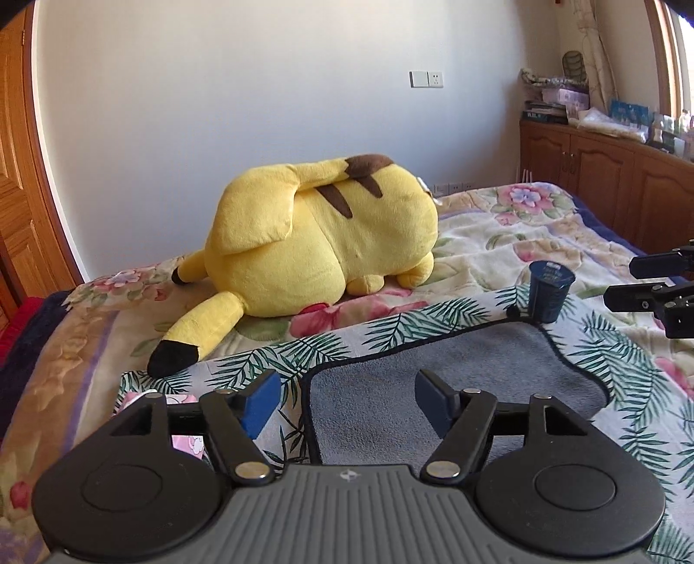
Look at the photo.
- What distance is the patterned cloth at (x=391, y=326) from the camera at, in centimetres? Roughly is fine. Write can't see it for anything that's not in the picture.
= 40
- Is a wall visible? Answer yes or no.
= yes
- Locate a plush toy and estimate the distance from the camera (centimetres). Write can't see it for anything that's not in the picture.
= (x=320, y=234), 46cm
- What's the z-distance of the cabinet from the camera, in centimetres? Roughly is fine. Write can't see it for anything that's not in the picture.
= 96
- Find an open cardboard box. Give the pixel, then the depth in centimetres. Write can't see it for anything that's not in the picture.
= can't see it
